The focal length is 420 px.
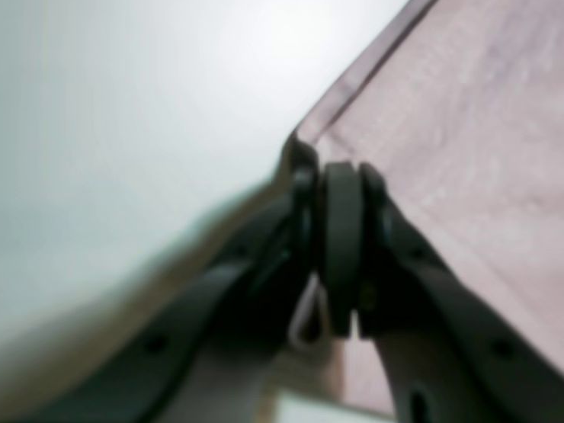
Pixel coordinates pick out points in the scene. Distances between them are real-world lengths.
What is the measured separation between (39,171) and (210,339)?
0.235 feet

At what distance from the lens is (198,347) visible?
6.6 centimetres

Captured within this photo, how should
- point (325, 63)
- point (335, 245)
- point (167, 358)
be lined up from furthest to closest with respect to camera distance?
point (325, 63), point (335, 245), point (167, 358)

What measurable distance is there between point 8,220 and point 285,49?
0.087m

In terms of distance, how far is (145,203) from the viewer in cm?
11.8

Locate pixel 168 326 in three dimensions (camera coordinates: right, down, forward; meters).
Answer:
(-0.018, 0.019, 0.070)

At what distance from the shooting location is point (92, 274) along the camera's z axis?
11.6 cm

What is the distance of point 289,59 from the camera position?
0.420 ft

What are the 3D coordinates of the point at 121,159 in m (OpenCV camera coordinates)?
(-0.042, -0.014, 0.116)

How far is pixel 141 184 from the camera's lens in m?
0.118

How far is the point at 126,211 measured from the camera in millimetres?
117

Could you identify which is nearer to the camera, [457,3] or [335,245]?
[335,245]

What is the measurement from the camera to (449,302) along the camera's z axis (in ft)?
0.231

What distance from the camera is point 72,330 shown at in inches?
4.55

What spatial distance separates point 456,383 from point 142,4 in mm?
117

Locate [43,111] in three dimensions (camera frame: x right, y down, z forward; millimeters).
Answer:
(-59, -25, 110)

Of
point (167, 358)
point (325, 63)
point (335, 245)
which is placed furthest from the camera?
point (325, 63)

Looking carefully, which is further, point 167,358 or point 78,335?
point 78,335

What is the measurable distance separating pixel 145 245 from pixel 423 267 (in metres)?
0.076

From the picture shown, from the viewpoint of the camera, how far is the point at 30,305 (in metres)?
0.112

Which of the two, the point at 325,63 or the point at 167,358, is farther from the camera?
the point at 325,63

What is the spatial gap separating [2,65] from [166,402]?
0.309 ft
